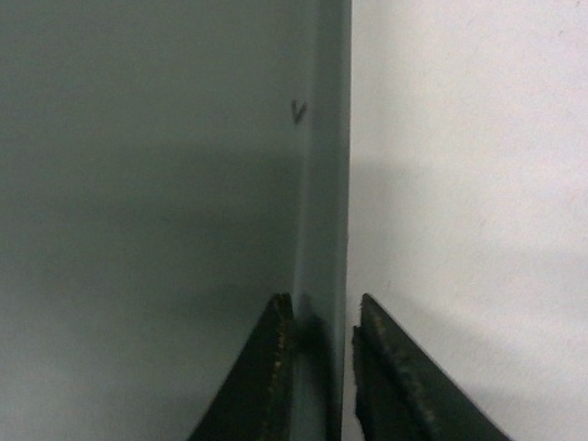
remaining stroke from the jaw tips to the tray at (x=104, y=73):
0.06 meters
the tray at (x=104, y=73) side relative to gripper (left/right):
left
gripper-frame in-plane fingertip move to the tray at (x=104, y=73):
0.05 meters left, then 0.03 meters up
